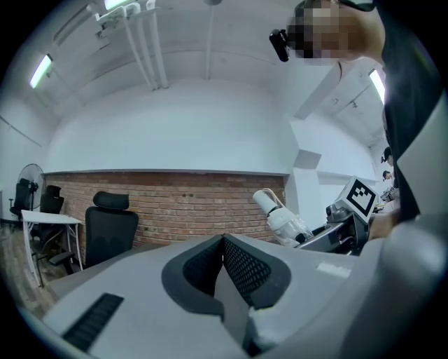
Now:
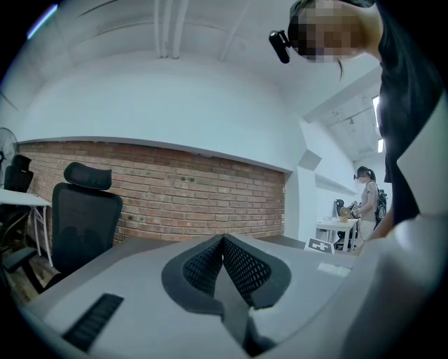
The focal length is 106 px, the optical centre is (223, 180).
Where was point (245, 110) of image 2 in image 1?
[232, 124]
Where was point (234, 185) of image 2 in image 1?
[229, 195]
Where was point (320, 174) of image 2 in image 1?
[324, 170]
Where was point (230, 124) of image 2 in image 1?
[218, 142]
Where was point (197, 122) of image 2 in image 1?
[188, 146]
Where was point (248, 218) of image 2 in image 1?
[245, 225]
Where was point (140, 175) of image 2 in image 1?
[151, 195]
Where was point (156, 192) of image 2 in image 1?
[164, 208]
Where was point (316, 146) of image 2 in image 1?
[312, 143]
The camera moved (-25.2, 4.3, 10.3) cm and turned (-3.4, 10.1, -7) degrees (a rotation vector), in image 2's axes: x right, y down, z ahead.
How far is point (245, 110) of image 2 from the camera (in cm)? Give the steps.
Match in image 1: (232, 124)
Lens distortion: too large to triangulate
Depth ≈ 101.9 cm
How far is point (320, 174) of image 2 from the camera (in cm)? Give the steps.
Match in image 1: (324, 170)
Lens distortion: too large to triangulate
Depth ≈ 132.1 cm
